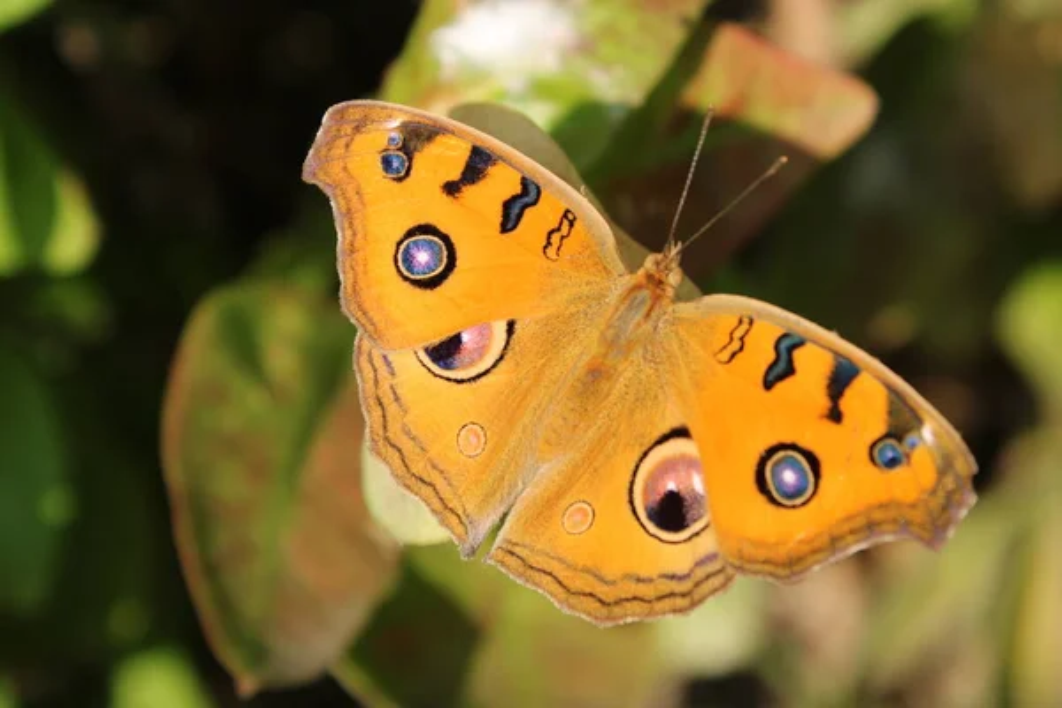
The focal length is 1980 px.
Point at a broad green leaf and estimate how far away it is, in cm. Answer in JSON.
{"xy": [273, 480], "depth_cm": 17.0}
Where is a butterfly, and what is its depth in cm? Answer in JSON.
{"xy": [606, 388], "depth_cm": 15.0}
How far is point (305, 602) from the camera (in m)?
0.165
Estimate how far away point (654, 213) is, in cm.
16.1
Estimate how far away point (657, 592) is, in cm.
14.4
